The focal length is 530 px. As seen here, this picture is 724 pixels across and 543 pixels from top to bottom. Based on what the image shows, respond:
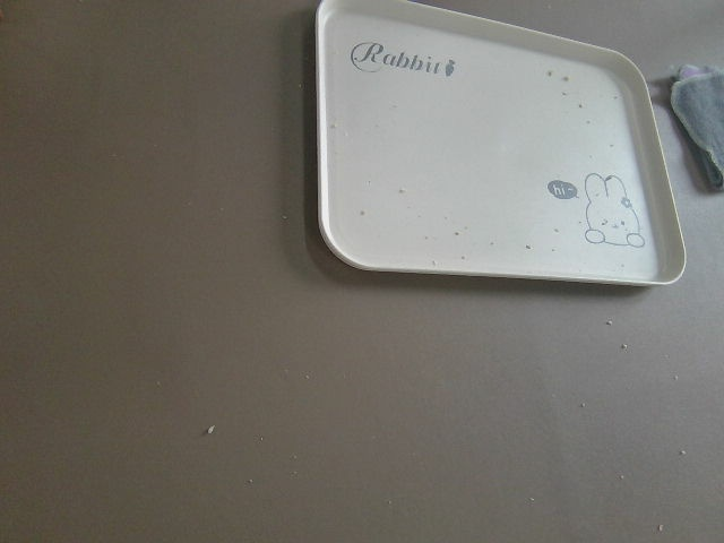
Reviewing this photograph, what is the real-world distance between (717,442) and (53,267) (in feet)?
1.54

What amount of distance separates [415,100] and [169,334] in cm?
24.4

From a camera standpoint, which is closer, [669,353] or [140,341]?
[140,341]

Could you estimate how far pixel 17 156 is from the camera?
0.963ft

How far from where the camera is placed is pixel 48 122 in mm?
304

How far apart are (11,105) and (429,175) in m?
0.26

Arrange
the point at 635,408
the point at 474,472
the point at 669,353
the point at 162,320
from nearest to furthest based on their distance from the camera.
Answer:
the point at 162,320
the point at 474,472
the point at 635,408
the point at 669,353

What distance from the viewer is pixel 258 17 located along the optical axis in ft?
1.22

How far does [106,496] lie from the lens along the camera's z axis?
0.26 m

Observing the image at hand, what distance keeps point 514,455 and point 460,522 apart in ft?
0.18

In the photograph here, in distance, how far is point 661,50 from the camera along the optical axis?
51.6 centimetres

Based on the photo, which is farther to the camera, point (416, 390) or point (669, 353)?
point (669, 353)

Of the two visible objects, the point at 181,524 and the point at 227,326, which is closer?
the point at 181,524

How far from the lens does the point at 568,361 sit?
374 mm

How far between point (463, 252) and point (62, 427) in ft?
0.86

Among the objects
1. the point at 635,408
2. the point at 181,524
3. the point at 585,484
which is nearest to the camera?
the point at 181,524

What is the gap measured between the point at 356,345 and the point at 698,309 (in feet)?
0.98

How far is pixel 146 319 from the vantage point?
29.1cm

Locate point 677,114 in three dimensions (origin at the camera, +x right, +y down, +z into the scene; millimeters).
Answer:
(292, -149, 487)

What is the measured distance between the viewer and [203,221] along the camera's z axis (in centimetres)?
31.7

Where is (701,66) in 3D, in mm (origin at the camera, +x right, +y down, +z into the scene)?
(343, -211, 529)

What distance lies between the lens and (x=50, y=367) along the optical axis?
10.59 inches

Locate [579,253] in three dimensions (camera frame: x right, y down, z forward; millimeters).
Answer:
(167, -16, 404)
